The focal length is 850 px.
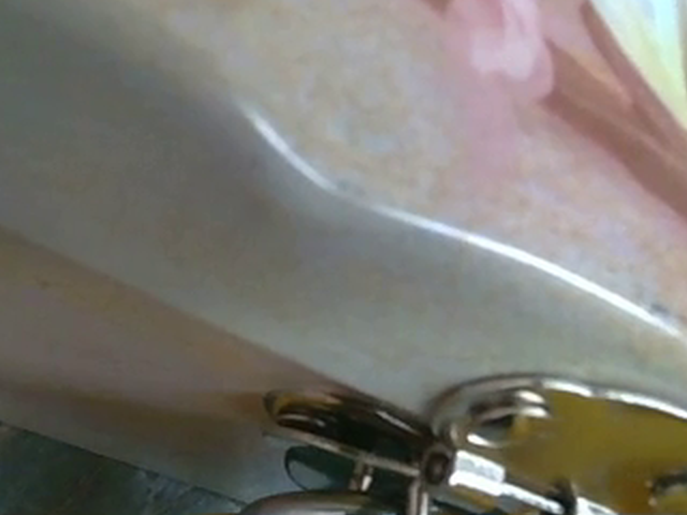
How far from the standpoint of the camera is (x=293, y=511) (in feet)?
0.251

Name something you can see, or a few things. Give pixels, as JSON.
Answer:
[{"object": "metal hasp", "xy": [623, 464]}]

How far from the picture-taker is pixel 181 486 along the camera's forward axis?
11.4 cm

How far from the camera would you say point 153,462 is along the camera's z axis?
107 mm

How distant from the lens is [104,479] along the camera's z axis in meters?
0.109
